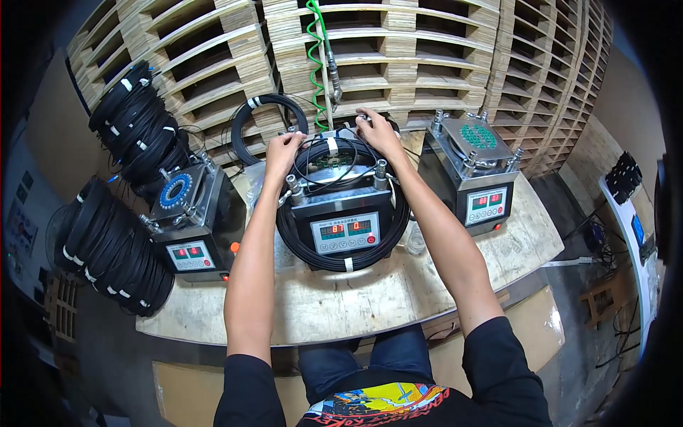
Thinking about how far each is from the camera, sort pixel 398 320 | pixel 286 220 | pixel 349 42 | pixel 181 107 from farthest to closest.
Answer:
1. pixel 349 42
2. pixel 181 107
3. pixel 398 320
4. pixel 286 220

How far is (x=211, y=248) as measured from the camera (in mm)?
484

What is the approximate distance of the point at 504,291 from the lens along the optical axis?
1.044 metres

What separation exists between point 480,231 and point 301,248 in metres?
0.535

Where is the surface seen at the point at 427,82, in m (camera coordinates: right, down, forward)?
(0.407, -0.576, 0.808)

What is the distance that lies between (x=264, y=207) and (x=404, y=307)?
0.422m

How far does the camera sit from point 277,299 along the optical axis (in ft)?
1.817

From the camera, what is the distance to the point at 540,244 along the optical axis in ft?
1.691

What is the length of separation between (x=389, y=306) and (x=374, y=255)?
0.541ft

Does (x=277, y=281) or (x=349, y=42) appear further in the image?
(x=349, y=42)

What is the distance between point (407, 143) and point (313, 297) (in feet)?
2.299

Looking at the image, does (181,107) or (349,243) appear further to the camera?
(181,107)

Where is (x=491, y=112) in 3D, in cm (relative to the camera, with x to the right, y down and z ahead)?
(87.2, -55.1, 92.2)

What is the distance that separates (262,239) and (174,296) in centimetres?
56.0

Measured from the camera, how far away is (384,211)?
483mm

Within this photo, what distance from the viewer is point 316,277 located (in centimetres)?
58.1

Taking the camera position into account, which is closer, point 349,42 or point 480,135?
point 480,135

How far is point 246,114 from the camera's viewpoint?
78.3cm

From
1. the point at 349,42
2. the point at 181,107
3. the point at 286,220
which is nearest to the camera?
the point at 286,220

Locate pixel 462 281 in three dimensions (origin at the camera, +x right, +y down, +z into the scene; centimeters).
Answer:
(18.0, 10.3, 26.5)

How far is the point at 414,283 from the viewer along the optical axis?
543mm

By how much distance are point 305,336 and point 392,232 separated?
0.343 metres

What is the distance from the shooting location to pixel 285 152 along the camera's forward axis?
40.5 cm
